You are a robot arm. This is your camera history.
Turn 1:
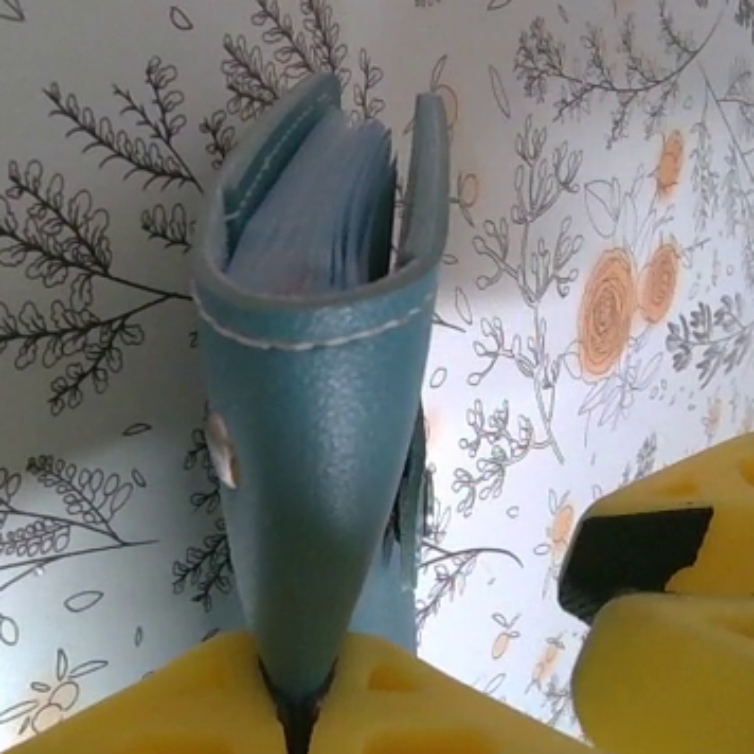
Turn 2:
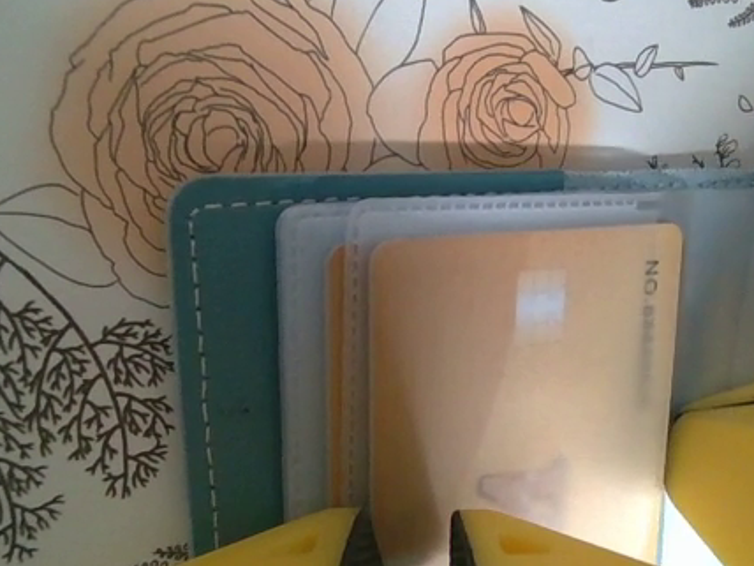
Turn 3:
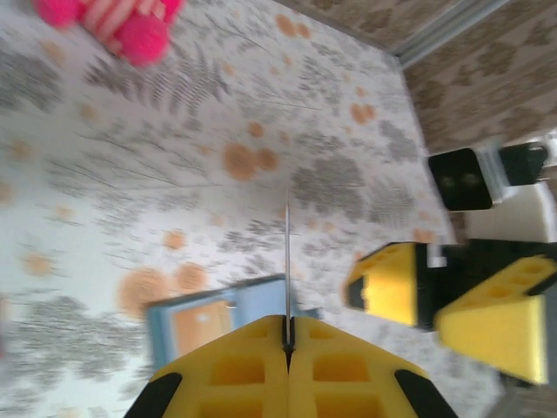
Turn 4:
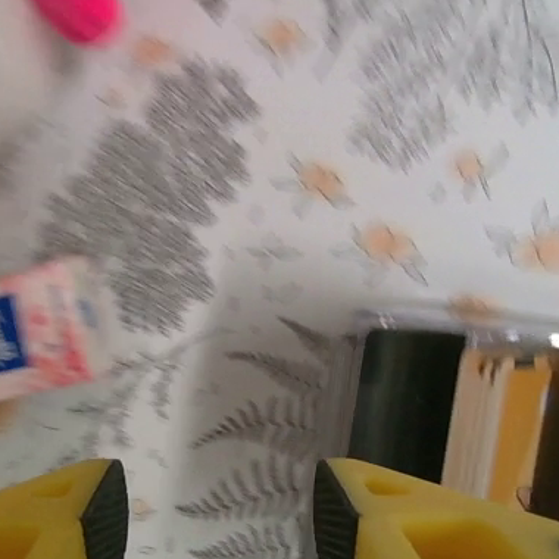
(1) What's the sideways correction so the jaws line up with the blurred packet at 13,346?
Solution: 8.6 cm left
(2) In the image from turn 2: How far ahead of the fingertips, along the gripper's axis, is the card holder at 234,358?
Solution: 0.6 cm
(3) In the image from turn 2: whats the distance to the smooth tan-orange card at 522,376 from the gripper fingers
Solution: 2.8 cm
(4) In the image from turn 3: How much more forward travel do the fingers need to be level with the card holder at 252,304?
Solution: 18.8 cm
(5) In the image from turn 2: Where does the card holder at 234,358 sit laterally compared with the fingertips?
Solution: 2.2 cm left
